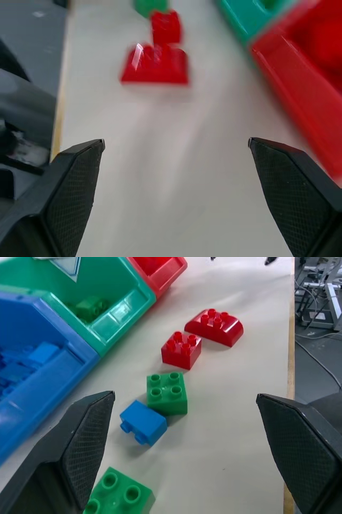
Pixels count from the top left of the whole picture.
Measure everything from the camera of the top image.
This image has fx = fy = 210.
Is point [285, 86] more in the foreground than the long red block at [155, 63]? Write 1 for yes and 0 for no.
1
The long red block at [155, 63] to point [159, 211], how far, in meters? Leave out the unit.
0.123
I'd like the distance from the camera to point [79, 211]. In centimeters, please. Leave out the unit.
7.2
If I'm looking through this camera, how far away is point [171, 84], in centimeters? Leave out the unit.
19.2
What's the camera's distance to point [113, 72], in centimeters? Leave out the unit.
20.5
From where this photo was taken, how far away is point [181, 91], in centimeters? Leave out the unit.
18.9
